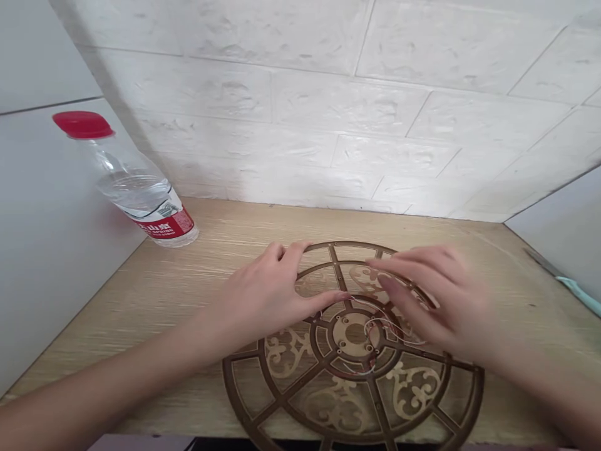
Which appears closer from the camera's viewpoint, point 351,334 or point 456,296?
point 456,296

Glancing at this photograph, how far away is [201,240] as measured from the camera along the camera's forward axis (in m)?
0.343

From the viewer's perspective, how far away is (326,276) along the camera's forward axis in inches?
9.05

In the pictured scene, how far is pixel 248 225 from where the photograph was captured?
0.383 m

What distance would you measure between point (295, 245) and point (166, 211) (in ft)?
0.570

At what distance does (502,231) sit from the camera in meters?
0.418

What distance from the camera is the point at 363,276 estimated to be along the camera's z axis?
232mm

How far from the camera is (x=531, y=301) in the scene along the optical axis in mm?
279

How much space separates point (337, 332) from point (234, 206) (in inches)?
13.76

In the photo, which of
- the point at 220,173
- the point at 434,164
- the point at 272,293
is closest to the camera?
the point at 272,293

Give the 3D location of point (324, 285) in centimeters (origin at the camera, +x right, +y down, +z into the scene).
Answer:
(2.9, 9.2, 22.6)

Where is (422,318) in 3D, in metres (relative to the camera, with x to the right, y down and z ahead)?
(0.095, 0.094, 0.147)

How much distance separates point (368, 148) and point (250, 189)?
245 mm

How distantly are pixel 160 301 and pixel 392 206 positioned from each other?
0.458 meters

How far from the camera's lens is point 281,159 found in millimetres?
349

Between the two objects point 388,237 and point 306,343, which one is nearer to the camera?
point 306,343

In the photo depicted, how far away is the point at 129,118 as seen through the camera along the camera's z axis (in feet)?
0.981

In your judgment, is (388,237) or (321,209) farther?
(321,209)

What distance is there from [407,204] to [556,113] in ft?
0.818

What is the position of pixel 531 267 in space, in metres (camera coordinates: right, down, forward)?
(0.413, 0.099, 0.331)

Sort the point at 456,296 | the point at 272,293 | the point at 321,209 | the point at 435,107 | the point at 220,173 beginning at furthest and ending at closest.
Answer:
the point at 321,209 > the point at 220,173 > the point at 435,107 > the point at 272,293 > the point at 456,296

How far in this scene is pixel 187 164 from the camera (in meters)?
0.368

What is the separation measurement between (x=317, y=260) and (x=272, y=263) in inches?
4.97
